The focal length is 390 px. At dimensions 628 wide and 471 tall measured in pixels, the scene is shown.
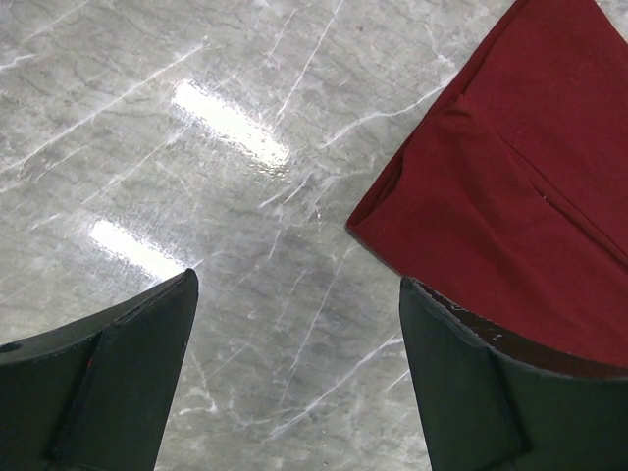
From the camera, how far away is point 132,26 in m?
0.221

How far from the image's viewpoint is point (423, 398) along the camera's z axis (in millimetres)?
118

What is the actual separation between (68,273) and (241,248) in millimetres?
106

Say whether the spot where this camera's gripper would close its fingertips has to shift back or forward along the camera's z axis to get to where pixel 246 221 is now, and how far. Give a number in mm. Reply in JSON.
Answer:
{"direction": "forward", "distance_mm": 98}

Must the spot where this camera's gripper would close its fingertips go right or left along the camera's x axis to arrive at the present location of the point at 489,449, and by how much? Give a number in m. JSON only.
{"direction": "right", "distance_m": 0.040}

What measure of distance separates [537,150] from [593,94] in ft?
0.193

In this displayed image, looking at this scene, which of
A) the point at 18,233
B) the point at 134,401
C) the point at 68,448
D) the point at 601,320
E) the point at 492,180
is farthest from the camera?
the point at 601,320

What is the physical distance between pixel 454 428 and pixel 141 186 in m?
0.213

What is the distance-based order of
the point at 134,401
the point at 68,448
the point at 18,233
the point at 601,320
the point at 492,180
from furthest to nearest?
the point at 601,320 > the point at 492,180 > the point at 18,233 > the point at 134,401 > the point at 68,448

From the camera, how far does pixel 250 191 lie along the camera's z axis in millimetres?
245

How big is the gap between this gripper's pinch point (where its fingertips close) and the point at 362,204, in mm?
122

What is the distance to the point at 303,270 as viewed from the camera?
0.847 feet

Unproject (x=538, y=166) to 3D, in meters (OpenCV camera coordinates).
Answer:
(0.163, -0.052, 0.274)

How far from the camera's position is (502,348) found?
0.261ft

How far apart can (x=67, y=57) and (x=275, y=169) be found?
5.28 inches

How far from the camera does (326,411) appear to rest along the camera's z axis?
0.275m

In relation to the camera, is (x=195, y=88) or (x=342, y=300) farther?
(x=342, y=300)

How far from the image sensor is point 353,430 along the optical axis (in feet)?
0.920

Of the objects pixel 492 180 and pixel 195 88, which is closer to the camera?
pixel 195 88

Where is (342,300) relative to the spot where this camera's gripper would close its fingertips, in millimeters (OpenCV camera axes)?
(27, 26, 117)

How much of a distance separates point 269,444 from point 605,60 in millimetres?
365

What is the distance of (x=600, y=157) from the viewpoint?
0.283 m

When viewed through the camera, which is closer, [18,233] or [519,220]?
[18,233]

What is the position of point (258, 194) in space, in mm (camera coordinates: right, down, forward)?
(-35, -28, 246)

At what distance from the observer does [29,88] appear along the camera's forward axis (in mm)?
216

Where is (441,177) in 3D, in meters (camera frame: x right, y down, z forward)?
(0.088, -0.042, 0.263)

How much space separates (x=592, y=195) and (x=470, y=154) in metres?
0.107
